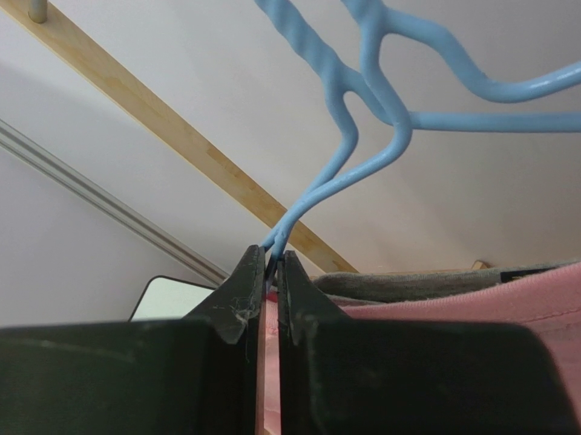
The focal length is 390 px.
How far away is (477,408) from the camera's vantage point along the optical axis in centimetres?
3.1

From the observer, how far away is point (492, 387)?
0.104 ft

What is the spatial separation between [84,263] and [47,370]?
0.810 m

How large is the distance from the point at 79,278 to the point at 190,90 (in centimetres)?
48.8

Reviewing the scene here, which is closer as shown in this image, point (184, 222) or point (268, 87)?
point (268, 87)

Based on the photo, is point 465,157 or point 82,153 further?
point 82,153

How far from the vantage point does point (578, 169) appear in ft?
1.215

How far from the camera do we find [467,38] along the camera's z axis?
300 millimetres

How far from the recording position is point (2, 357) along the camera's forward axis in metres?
0.032

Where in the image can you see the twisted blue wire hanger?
[367, 100]

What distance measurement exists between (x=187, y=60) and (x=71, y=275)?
522 mm

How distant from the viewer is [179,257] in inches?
34.51

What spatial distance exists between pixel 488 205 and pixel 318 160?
20.0 centimetres

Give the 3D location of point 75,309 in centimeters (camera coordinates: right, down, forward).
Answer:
(-40.6, 17.4, 72.0)

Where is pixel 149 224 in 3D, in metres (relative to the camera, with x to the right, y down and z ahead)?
(-0.304, 0.015, 0.826)

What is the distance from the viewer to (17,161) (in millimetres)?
686

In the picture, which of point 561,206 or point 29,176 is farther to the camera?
point 29,176

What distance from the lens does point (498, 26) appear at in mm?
286
